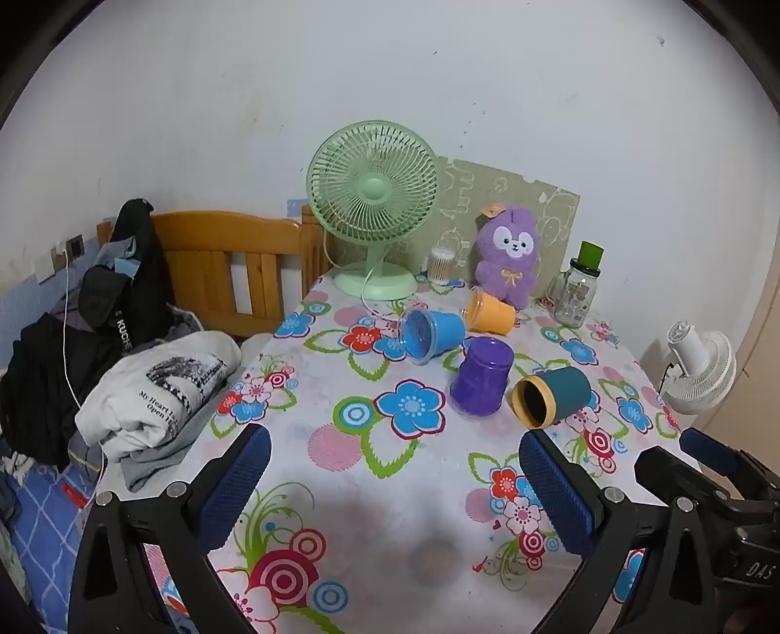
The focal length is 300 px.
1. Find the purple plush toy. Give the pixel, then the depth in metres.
column 507, row 254, 0.566 m
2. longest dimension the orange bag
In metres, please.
I don't see the orange bag anywhere in the frame.
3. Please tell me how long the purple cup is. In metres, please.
Looks like 0.093 m.
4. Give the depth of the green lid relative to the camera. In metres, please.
It's about 0.495 m away.
